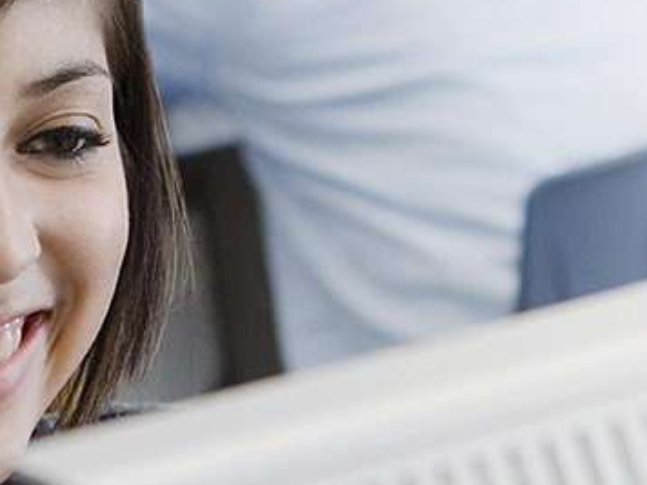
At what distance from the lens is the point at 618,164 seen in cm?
170

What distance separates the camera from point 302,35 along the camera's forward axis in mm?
2067

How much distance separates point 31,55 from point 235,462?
0.52 metres

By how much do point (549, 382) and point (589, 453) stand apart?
0.02 m

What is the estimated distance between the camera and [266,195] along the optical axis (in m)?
2.22

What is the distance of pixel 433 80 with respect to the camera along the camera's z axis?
204cm

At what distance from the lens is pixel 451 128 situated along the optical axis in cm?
205

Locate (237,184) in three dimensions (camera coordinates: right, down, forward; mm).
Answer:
(-96, -66, 2698)

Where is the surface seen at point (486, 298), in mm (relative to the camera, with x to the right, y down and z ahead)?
(142, 49, 2084)

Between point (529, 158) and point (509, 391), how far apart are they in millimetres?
1656

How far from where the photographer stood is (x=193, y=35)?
2.11 meters

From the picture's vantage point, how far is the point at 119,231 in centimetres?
97

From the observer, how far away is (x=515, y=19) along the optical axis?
6.77 ft

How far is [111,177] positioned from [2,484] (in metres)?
0.14

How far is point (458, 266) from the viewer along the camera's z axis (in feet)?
6.85

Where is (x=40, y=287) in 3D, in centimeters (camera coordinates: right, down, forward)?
(-11, 2, 95)
